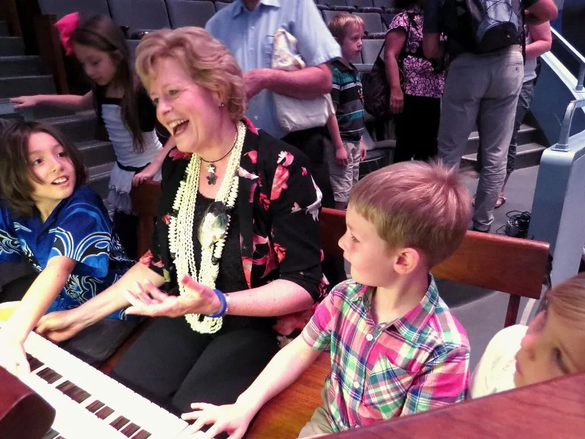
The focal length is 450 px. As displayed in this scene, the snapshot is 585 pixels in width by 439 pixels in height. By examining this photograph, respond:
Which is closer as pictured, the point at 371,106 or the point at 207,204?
the point at 207,204

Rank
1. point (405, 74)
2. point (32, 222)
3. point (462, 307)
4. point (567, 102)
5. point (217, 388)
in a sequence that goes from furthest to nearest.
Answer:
point (567, 102) > point (405, 74) > point (462, 307) > point (32, 222) > point (217, 388)

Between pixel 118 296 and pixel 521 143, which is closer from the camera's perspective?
pixel 118 296

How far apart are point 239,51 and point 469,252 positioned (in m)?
1.02

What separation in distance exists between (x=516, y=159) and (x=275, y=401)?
433 centimetres

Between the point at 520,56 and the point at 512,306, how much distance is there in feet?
4.99

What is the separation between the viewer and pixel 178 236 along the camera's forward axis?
1.21 m

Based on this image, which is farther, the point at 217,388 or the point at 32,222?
the point at 32,222

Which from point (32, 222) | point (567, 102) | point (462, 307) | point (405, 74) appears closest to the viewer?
point (32, 222)

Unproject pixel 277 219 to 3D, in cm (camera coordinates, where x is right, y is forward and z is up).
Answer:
(-4, 113, 0)

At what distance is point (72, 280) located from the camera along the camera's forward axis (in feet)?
4.31

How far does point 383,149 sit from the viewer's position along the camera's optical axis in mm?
3803

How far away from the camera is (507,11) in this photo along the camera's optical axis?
203 cm

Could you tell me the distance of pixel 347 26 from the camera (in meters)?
2.80

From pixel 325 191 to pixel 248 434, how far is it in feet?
3.03

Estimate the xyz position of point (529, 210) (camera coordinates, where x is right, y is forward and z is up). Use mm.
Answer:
(1805, 3420, 72)

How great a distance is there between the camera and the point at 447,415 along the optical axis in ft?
0.76

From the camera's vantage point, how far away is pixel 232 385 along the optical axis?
106 centimetres

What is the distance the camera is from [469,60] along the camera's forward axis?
86.5 inches

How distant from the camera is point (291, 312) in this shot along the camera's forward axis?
3.81 feet

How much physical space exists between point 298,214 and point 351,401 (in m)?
0.45

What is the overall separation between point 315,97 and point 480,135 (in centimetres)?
132

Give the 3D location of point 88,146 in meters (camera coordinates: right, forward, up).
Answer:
(-1.49, 3.28, 0.54)
